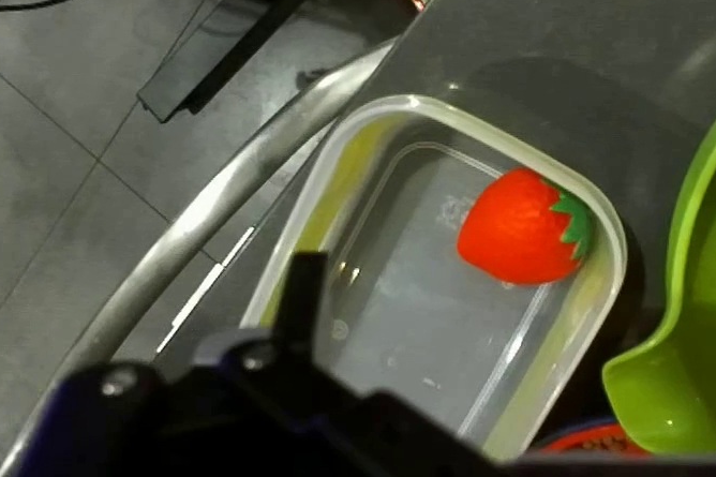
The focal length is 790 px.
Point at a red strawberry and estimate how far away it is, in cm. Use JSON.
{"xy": [523, 241], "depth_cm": 28.5}
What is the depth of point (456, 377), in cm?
34.8
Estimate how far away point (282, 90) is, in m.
1.264
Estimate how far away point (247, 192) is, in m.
0.458
